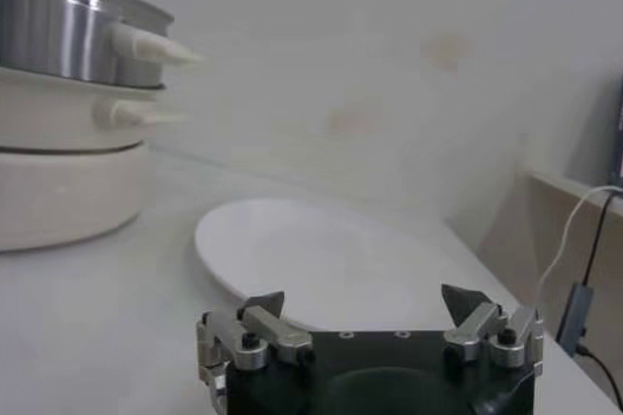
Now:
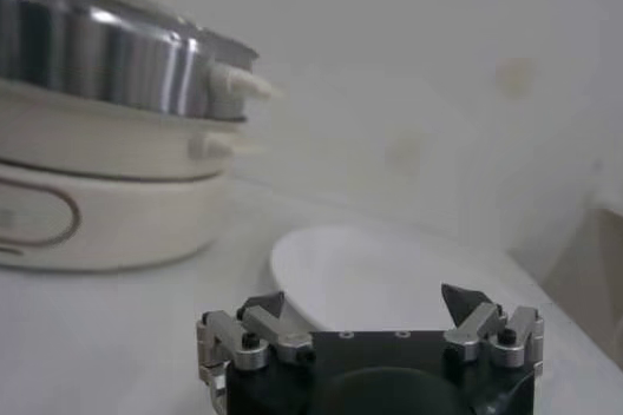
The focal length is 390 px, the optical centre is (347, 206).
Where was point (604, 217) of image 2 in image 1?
[531, 184]
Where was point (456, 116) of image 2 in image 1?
[391, 87]
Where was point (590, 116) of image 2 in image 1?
[516, 87]
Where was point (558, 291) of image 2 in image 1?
[490, 254]
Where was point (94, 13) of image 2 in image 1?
out of view
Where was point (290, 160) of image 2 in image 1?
[225, 134]
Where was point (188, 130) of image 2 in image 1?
[93, 97]
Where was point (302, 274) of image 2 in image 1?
[232, 246]
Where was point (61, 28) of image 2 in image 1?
out of view
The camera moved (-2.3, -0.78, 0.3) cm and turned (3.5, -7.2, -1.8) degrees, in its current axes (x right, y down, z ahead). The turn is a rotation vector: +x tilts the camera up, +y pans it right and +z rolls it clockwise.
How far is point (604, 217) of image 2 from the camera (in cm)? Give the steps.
In image 1: (531, 184)
Lens distortion: small
Without the rotation = (531, 184) rotated by (-3.5, 7.2, 1.8) degrees = (595, 214)
Parallax in x = 595 − 604 = -9 px, too small to triangulate
Estimated depth ≈ 76.5 cm
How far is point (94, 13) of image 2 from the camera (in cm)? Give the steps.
In image 1: out of view, so can't triangulate
Estimated depth ≈ 26.6 cm
